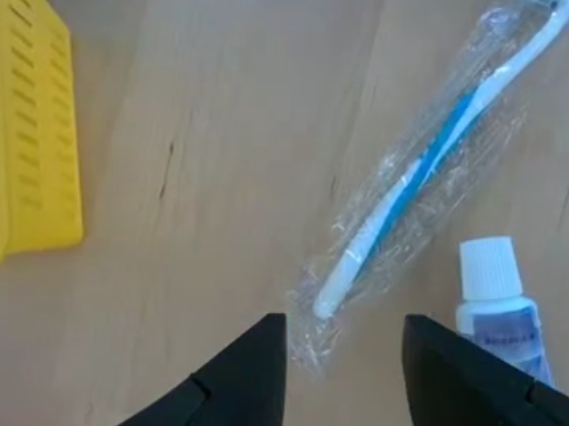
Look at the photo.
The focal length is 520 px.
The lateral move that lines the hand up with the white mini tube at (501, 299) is 5.4 cm right.
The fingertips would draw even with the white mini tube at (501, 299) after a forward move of 4.8 cm.
